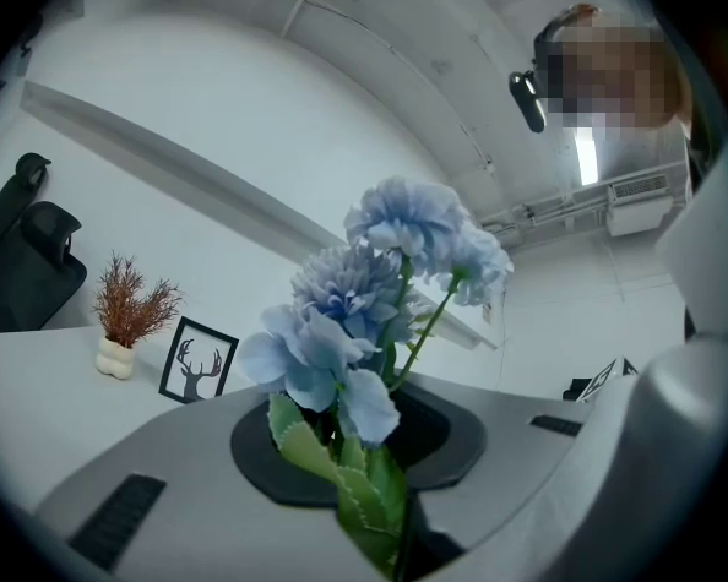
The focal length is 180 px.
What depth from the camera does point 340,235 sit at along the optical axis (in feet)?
2.733

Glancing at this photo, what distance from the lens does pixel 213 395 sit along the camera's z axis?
330 mm

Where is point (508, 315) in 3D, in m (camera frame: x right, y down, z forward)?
(2.113, 0.372, 2.342)

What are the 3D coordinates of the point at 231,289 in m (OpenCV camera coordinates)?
(-0.543, -0.002, 0.652)

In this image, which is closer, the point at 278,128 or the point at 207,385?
the point at 207,385

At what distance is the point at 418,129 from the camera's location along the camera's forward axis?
1.433 metres

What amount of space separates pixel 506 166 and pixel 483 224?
90.3 centimetres

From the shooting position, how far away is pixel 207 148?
0.480 meters

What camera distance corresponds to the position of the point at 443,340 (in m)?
1.544

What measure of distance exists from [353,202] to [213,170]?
676mm

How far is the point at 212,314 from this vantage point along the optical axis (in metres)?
0.599

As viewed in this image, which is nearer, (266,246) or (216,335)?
(216,335)

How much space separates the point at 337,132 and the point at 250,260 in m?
0.924

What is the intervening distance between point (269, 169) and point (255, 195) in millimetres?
128

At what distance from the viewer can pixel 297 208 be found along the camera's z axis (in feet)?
2.342

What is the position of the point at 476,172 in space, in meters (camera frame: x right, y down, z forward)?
(1.225, -1.267, 1.615)

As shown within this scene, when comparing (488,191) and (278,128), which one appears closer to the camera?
(278,128)

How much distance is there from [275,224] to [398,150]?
120.7 centimetres

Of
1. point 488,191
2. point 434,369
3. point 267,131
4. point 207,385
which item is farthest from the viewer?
point 488,191

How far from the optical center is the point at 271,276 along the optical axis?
764 millimetres

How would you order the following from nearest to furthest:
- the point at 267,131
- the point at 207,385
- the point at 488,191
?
the point at 207,385 < the point at 267,131 < the point at 488,191

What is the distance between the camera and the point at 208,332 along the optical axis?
351 mm

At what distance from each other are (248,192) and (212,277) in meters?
0.389
